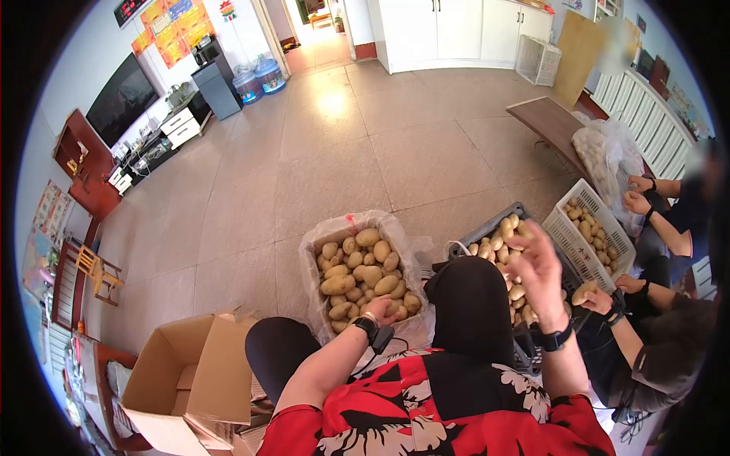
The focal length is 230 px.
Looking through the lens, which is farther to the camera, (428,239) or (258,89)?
(258,89)

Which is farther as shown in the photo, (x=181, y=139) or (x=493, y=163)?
(x=181, y=139)

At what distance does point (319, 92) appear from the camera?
1.780m

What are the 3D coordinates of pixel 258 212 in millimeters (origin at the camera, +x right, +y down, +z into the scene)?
(-622, -115, 1200)

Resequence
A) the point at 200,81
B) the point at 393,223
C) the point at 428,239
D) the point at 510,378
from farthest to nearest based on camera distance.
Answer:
the point at 200,81 → the point at 428,239 → the point at 393,223 → the point at 510,378

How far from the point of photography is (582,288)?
1.575 ft

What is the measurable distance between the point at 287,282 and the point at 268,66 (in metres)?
2.064

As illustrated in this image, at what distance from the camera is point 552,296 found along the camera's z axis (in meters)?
0.252

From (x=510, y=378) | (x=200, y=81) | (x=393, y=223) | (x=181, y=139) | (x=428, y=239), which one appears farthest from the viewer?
(x=181, y=139)

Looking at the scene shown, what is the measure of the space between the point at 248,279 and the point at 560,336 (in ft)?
3.849

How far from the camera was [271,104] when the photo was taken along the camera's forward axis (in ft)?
6.029

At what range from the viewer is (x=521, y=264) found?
28.2cm

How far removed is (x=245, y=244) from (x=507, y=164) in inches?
59.23

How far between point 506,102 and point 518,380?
1.855m

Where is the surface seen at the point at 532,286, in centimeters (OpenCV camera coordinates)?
(22.8, 7.6, 26.4)

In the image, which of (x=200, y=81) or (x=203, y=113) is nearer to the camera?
(x=200, y=81)

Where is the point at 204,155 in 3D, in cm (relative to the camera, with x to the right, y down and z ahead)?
(-152.2, -71.4, 166.7)

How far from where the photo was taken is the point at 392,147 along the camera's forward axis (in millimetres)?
1285

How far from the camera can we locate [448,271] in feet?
1.581

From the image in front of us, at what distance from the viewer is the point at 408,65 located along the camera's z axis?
164.0 cm

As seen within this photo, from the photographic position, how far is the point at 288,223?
113.1 cm

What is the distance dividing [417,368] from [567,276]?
64.1cm

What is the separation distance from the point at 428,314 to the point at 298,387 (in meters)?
0.460
